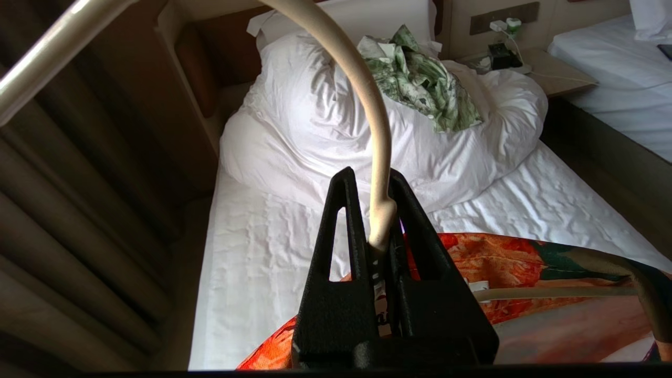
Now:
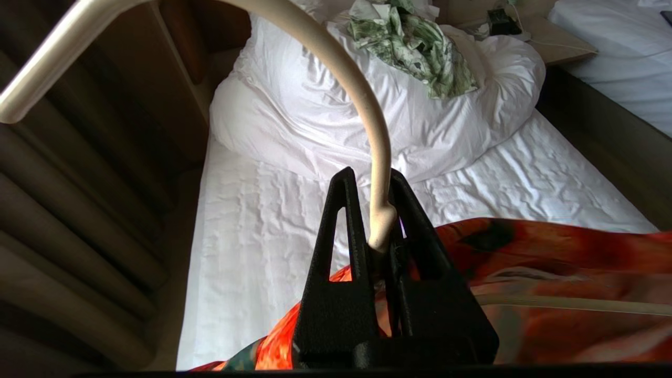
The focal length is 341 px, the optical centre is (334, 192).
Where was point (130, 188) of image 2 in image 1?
[139, 218]
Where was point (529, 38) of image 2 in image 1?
[530, 70]
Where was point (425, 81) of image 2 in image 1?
[430, 116]
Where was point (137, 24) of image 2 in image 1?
[152, 61]
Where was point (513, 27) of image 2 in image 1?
[514, 60]
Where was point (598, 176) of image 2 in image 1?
[606, 208]
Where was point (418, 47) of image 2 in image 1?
[422, 83]
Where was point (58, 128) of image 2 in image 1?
[72, 161]
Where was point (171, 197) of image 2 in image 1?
[179, 226]
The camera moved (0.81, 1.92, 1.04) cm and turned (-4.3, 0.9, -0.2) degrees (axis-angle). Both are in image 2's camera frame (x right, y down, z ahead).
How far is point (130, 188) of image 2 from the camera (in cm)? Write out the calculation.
In image 1: (139, 218)
Lens distortion: small
Corrected for the turn = (139, 218) rotated by (4.3, -0.9, 0.2) degrees = (132, 192)
Shift in y = 192 - 188 = 4 px, too small to triangulate
Depth by eye: about 172.2 cm
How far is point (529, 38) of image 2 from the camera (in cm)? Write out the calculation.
In image 1: (530, 70)
Lens distortion: small
Corrected for the turn = (530, 70) rotated by (4.3, -0.9, 0.2) degrees = (529, 42)
Shift in y = 42 - 38 = 4 px, too small to triangulate
Depth by eye: about 166.1 cm
